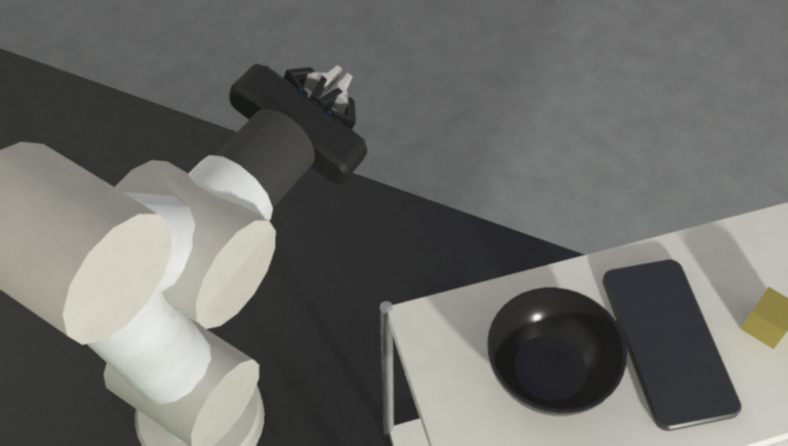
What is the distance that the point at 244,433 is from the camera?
1.00 metres

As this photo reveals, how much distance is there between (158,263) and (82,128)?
66.0cm

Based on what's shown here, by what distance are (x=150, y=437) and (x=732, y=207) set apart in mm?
1745

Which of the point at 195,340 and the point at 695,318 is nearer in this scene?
the point at 695,318

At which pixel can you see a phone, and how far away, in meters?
(670,346), 0.768 meters

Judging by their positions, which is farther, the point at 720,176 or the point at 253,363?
the point at 720,176

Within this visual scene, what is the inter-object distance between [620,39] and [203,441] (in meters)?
2.05

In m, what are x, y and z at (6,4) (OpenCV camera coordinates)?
(-1.122, -0.634, 2.734)

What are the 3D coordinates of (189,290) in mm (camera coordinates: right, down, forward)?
(-163, 53, 748)

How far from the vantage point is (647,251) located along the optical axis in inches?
32.59

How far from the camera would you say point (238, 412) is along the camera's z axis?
96.7cm

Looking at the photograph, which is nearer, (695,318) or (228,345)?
(695,318)

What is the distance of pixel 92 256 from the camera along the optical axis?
61.3 centimetres

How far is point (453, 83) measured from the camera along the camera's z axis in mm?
2561

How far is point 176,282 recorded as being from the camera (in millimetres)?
753

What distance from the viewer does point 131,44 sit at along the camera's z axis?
2.64 m

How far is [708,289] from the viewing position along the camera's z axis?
0.81 meters

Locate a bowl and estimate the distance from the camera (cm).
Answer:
[557, 351], 77.0 cm

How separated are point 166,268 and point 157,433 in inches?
13.52
